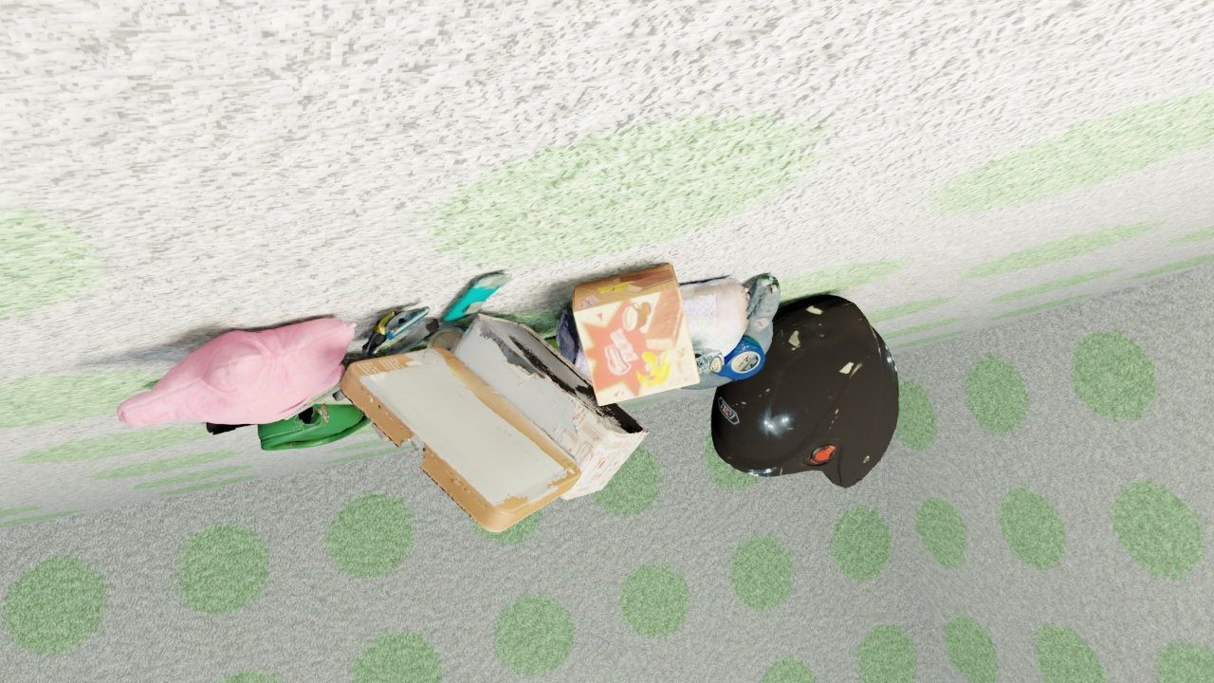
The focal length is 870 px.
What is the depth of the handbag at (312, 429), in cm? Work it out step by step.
Edge pixels: (259, 443), (366, 416)
Real size ≈ 13.7 cm
Apparent size = √((366 − 259)² + (443 − 416)²) = 110 px
Depth = focal length × real size ÷ apparent size = 870 × 13.7 ÷ 110 = 108.4 cm
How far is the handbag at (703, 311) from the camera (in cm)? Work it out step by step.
Edge pixels: (560, 352), (747, 314)
Real size ≈ 20.5 cm
Apparent size = √((747 − 560)² + (352 − 314)²) = 191 px
Depth = focal length × real size ÷ apparent size = 870 × 20.5 ÷ 191 = 93.4 cm
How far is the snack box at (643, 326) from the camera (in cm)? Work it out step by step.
Edge pixels: (620, 275), (647, 395)
Real size ≈ 11.2 cm
Apparent size = √((647 − 620)² + (395 − 275)²) = 123 px
Depth = focal length × real size ÷ apparent size = 870 × 11.2 ÷ 123 = 79.2 cm
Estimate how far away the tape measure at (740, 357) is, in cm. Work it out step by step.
Edge pixels: (758, 342), (727, 379)
Real size ≈ 5.6 cm
Apparent size = √((758 − 727)² + (379 − 342)²) = 48 px
Depth = focal length × real size ÷ apparent size = 870 × 5.6 ÷ 48 = 101.5 cm
